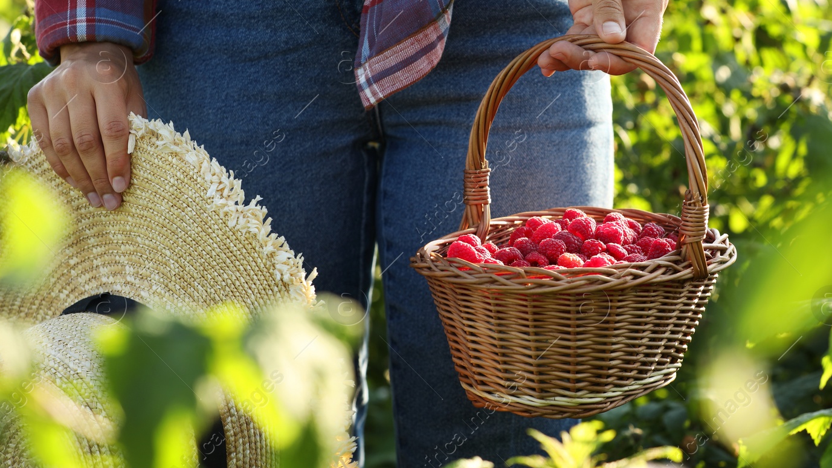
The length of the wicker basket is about 28.2 cm.
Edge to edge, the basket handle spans 18.3 cm.
